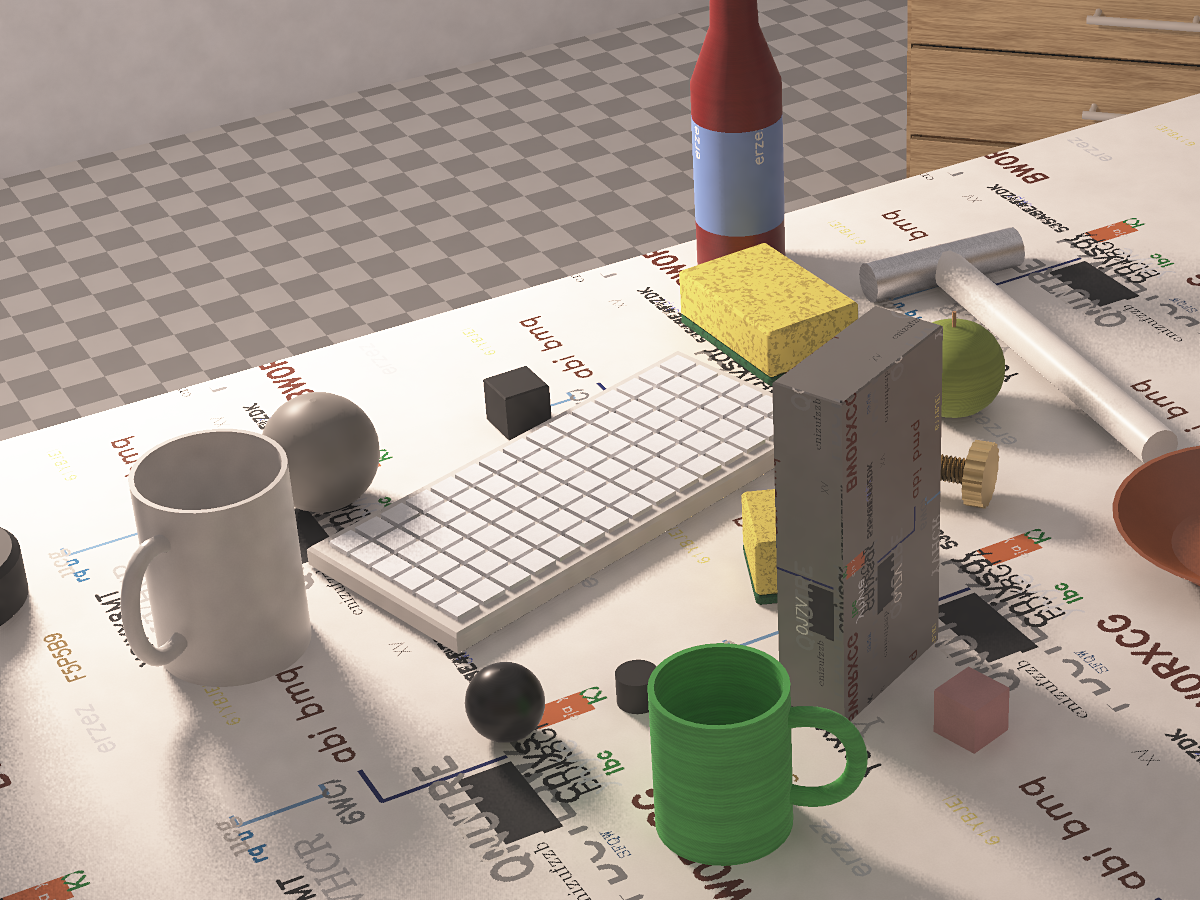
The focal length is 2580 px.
Where along the depth axis is the block near (971, 709), counting from the camera? Measure in m. Reply in plain English.
Maybe 1.29 m.
Does the ball near (505, 702) or the sponge near (762, 309) sit farther from the camera? Reply in plain English.
the sponge
Camera-to-point (670, 502) range? Measure in m. Reply in plain English.
1.49 m from the camera.
I'd like to know the distance between the block near (971, 709) and the keyboard near (557, 501). Measure in m. Reply in plain English.
roughly 0.31 m
From where this photo was taken, how far away is the keyboard near (557, 501)? Measure in m. Reply in plain English.
It's about 1.49 m away.
Point (535, 242) or point (621, 701), which one's closer? Reply in plain English.
That's point (621, 701).
Would you say point (1187, 282) is behind point (307, 430), depth-wise, from the camera's view?
yes
What's the distance between the ball near (505, 702) and the sponge near (762, 309)? Measure in m. Reply in plain English.
Approximately 0.42 m.
